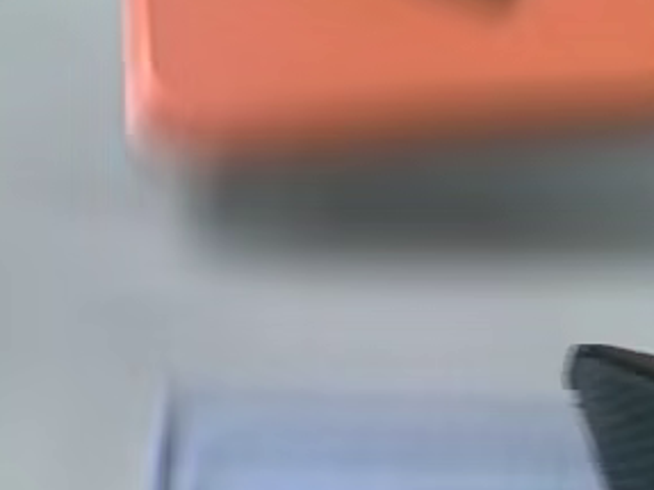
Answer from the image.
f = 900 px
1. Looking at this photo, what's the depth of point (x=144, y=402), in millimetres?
I'd say 159 mm.
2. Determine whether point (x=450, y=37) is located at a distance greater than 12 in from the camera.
no
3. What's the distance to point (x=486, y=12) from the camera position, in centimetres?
Its depth is about 19 cm.
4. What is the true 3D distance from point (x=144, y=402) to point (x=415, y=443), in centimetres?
approx 5 cm
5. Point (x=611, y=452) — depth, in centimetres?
I'd say 10 cm.
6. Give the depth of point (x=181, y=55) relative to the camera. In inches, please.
7 in from the camera.
